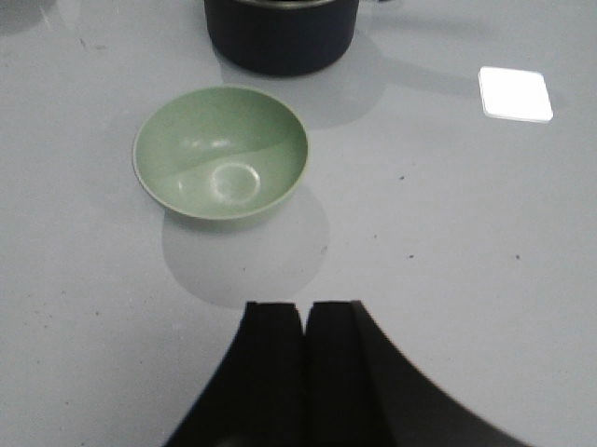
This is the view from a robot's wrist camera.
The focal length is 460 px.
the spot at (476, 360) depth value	0.333 metres
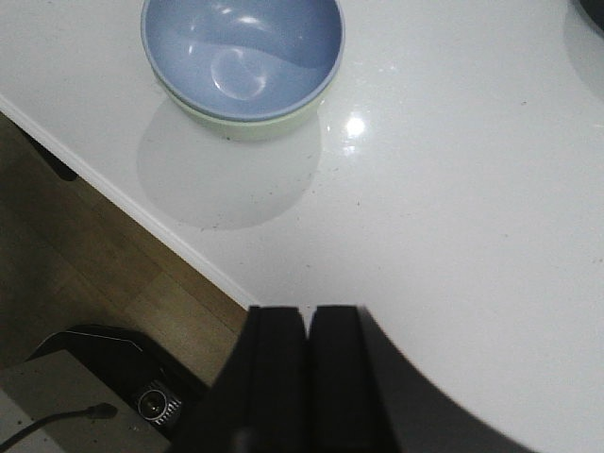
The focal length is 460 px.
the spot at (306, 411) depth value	0.079 metres
